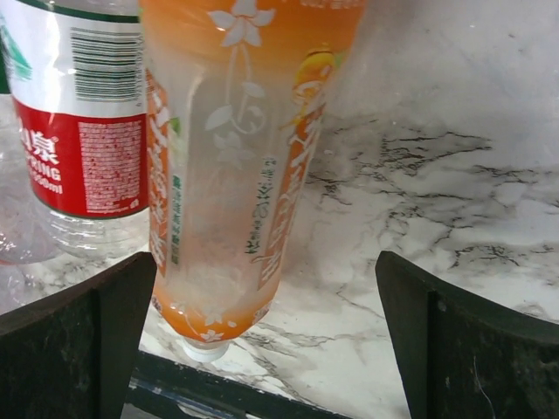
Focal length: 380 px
* **the red-labelled bottle near (73, 113) depth (from camera) (cm):** 13.6
* **the spot at (173, 44) depth from viewpoint (cm):** 9.9
* **sensor-to-spot at (252, 140) distance (cm):** 11.3
* **the spot at (95, 100) depth value (cm):** 13.5
